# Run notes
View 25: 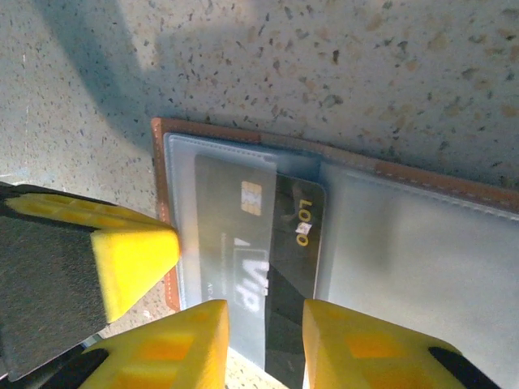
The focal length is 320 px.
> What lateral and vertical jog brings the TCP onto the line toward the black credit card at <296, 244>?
1.0 cm right and 1.4 cm up.
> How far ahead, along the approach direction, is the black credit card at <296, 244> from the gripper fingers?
Around 1.6 cm to go.
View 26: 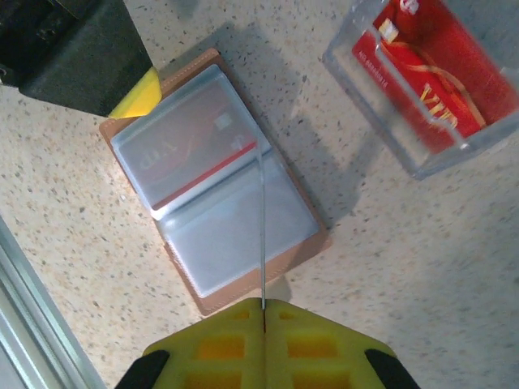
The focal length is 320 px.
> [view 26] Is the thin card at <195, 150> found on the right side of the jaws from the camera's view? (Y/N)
N
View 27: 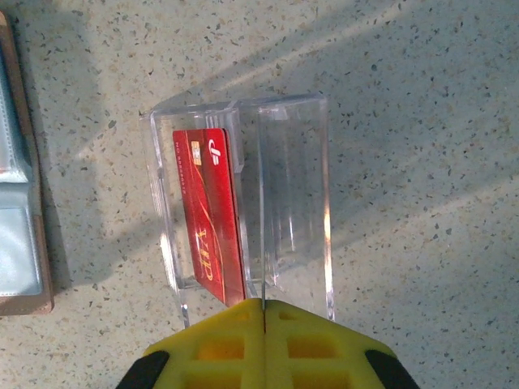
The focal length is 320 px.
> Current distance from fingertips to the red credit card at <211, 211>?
I'd put it at 6.3 cm.
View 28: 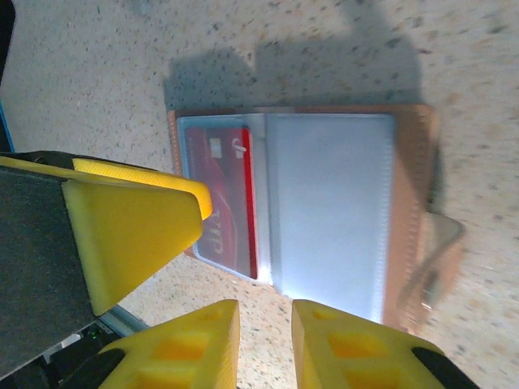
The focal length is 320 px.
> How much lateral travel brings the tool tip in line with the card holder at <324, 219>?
Around 2.7 cm right.
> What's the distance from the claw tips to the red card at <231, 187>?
9.4 cm.
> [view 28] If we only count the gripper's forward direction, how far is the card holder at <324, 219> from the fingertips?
5.6 cm or so.
